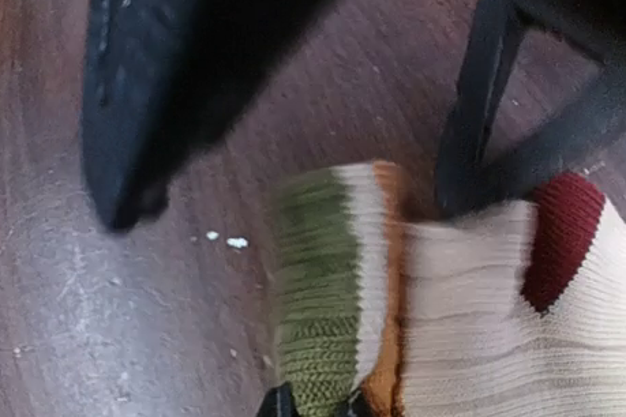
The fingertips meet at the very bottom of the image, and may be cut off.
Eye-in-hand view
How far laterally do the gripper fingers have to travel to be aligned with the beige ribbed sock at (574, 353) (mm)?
right by 72 mm

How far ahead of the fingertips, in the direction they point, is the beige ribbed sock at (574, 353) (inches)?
0.5 in

